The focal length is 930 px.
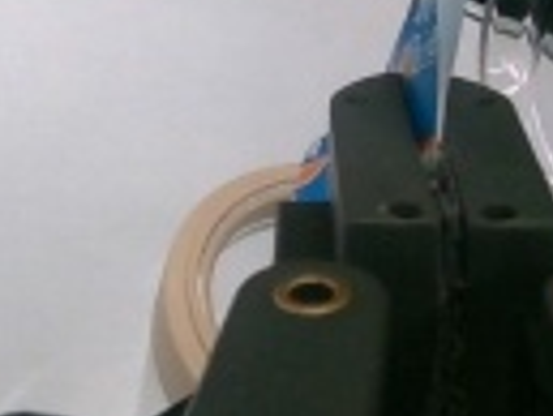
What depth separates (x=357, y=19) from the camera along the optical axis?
1.397ft

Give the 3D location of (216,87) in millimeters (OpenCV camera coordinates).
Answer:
(-23, -48, 374)

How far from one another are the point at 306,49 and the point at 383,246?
324 millimetres

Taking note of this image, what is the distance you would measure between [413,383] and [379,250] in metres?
0.013

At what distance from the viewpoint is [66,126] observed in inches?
13.48

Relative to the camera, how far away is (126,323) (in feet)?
0.957

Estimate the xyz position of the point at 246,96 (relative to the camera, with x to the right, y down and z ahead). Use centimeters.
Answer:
(-1.1, -4.5, 37.3)

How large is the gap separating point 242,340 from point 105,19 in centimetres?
33.4

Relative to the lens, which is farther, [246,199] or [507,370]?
[246,199]

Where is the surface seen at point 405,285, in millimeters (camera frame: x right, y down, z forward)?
(12, 7, 86)

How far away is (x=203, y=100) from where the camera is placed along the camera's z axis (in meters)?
0.367

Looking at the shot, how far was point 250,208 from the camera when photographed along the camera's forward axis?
8.12 inches

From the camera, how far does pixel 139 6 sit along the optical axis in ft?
1.305

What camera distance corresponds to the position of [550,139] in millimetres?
207

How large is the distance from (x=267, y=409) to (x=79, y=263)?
0.808 ft

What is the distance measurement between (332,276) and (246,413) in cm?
1.9

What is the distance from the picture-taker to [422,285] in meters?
0.086

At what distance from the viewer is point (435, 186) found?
9.5cm
